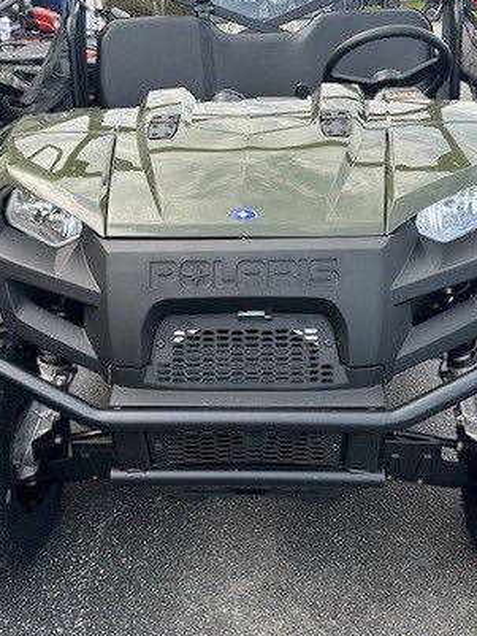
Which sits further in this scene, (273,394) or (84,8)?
(84,8)

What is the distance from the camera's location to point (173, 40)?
8.35 feet

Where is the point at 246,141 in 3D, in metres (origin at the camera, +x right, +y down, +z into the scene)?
(0.02, -0.38, 1.74)

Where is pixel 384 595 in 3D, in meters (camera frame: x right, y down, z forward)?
(0.34, 0.64, 1.91)

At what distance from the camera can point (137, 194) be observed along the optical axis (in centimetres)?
158

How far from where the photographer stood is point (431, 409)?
1493 millimetres

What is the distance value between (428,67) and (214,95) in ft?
2.17

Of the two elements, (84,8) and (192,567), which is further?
(84,8)

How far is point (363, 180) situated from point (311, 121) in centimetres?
32

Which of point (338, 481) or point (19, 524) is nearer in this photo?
point (338, 481)

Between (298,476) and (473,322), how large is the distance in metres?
0.44

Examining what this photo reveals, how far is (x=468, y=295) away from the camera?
164cm

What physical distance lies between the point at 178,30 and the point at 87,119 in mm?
704

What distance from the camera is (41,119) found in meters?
2.08

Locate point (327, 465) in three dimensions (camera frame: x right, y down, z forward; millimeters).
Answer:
(170, 281, 1575)

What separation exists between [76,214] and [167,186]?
18cm

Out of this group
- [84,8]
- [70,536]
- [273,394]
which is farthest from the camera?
[84,8]

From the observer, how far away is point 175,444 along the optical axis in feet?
5.18

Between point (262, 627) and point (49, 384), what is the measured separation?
73 cm

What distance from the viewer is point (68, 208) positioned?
157cm

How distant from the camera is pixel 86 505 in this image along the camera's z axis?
7.35 ft

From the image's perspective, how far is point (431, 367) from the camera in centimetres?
278

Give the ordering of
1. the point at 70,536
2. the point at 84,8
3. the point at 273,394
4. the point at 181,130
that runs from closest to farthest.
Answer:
the point at 273,394, the point at 181,130, the point at 70,536, the point at 84,8
